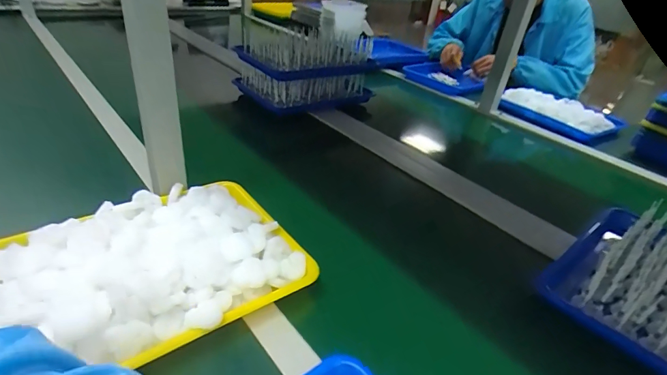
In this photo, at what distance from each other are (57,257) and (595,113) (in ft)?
4.308

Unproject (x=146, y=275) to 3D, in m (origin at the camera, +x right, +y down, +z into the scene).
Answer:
(-0.190, 0.090, 0.398)

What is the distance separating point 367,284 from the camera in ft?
3.208

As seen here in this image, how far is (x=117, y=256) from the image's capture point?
15.92 inches

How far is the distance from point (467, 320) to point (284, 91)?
0.678 meters

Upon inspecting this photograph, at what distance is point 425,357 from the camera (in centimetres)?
93.5

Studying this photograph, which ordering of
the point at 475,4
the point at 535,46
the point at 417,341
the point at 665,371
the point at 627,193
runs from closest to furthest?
1. the point at 665,371
2. the point at 417,341
3. the point at 627,193
4. the point at 535,46
5. the point at 475,4

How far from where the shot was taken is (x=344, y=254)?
992 millimetres

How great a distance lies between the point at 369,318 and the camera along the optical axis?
0.961m

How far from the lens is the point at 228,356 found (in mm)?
412

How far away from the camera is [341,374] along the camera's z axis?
14.34 inches

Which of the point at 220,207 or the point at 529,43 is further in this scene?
the point at 529,43

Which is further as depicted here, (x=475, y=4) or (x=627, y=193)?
(x=475, y=4)

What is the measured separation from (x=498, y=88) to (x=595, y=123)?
288 millimetres

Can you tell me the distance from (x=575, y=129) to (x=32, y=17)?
159.4 cm

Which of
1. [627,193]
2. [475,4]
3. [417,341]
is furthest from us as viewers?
[475,4]

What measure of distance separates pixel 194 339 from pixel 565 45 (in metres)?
1.493

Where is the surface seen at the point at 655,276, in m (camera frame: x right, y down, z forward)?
(0.439, 0.121, 0.532)

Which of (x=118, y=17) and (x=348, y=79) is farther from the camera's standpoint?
(x=118, y=17)

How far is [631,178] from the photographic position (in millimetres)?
1077

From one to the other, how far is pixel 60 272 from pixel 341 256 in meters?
0.676

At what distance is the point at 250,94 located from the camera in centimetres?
97.6

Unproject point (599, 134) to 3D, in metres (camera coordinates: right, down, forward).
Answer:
(0.718, -0.143, 1.057)
